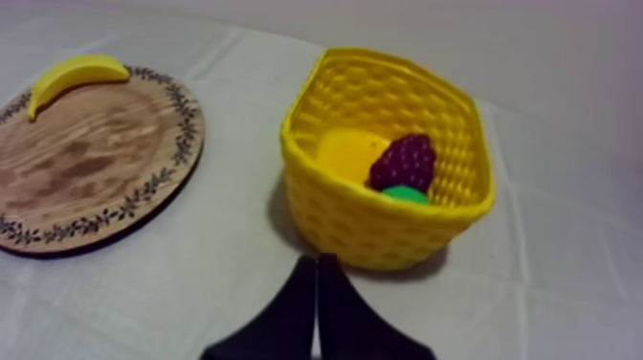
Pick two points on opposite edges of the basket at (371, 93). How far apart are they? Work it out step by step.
Physical size: about 16.4 cm
Opposite edges: (289, 113), (476, 219)
Apparent size = sqrt((476 - 289)^2 + (219 - 113)^2) = 215 px
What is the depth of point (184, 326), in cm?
25.5
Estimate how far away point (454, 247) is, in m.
0.372
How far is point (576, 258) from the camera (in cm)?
39.9
